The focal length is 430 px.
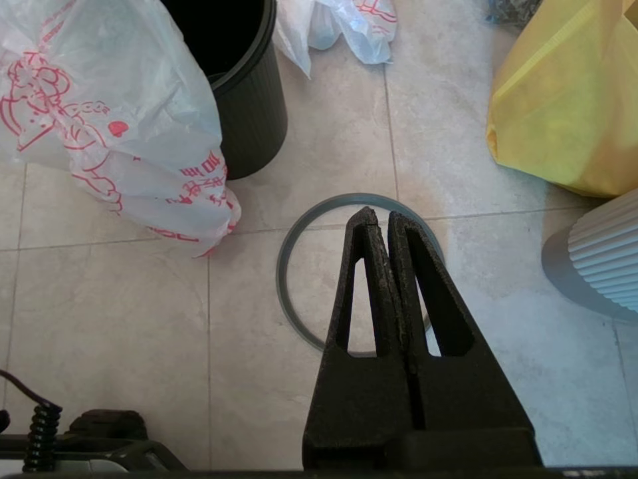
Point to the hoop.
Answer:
(288, 266)

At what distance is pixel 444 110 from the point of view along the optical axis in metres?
0.696

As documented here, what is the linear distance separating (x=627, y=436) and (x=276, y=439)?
50.3 centimetres

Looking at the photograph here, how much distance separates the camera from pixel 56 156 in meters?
0.431

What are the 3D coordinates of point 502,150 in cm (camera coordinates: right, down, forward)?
(28.2, -13.7, 63.3)

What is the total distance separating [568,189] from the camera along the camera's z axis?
0.613m

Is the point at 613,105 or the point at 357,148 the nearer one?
the point at 613,105

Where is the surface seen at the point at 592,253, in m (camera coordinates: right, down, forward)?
(0.330, 0.017, 0.487)

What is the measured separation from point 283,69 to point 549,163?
45.6 centimetres

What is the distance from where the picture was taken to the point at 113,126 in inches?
15.94

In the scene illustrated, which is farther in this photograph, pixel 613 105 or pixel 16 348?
pixel 16 348

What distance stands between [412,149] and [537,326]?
33.7cm

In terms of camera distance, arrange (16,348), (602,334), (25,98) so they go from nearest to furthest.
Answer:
(25,98) → (602,334) → (16,348)

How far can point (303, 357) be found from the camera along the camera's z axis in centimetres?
63.9

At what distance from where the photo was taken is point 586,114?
0.494 metres

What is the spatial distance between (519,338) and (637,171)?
28.1 cm

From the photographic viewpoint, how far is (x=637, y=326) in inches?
23.63

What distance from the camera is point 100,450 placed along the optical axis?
0.432 m
